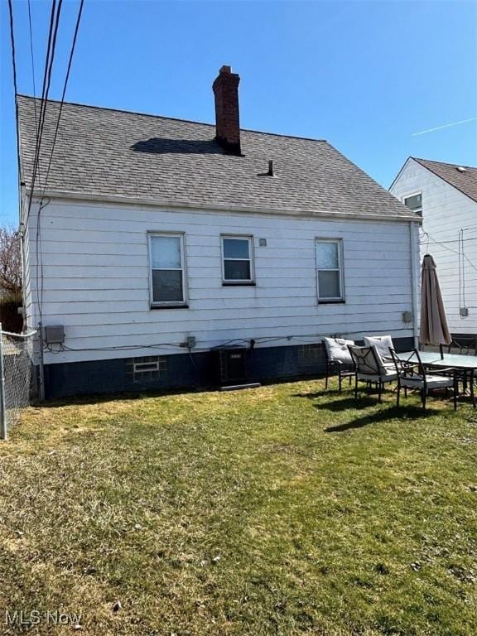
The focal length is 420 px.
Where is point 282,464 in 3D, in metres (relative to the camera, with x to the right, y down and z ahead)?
(0.46, 1.52, 4.39)

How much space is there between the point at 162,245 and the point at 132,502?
642 cm

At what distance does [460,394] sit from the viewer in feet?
24.8

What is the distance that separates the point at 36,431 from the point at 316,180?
9.58 metres

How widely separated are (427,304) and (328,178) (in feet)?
18.5

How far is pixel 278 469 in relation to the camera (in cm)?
423

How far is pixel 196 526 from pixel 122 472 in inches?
52.7

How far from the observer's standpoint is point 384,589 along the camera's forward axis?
241cm

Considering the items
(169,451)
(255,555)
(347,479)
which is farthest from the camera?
(169,451)

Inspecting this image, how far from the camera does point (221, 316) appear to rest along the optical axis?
9.48 metres

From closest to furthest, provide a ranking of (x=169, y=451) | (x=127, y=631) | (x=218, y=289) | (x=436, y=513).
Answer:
1. (x=127, y=631)
2. (x=436, y=513)
3. (x=169, y=451)
4. (x=218, y=289)

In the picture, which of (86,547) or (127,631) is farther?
(86,547)

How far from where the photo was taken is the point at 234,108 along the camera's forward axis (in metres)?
11.9

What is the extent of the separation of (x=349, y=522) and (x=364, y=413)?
11.1ft

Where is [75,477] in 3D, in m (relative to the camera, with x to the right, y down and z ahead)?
(-1.56, 1.53, 4.06)

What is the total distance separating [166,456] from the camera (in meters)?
4.66

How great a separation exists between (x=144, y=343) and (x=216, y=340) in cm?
159

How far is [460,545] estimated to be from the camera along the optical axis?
112 inches

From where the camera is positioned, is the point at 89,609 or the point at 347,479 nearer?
the point at 89,609

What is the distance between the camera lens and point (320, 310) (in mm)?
10578

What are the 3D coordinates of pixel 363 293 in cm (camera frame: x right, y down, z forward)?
(326, -64, 1104)

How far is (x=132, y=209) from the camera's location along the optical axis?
28.5ft

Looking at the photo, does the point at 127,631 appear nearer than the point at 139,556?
Yes
